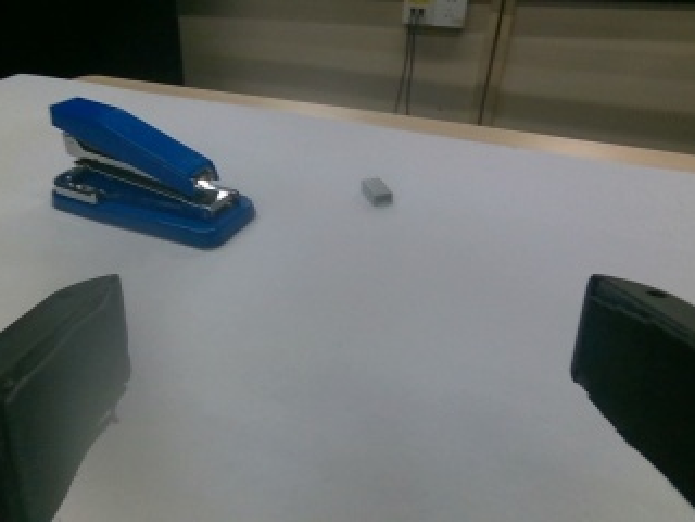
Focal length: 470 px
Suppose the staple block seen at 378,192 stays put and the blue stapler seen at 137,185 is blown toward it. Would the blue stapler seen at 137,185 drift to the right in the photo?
Yes

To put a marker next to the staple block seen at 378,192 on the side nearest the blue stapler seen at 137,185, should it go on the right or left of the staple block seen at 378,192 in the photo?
Left

